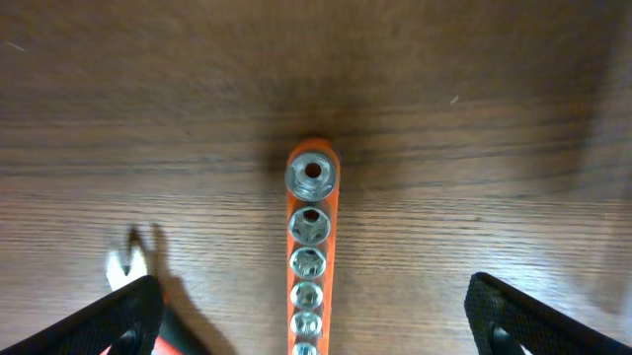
Which ways, and how much each, should the gripper shift so its fingertips land on the orange socket rail?
Left by 0.1 centimeters / up by 3.4 centimeters / forward by 3.2 centimeters.

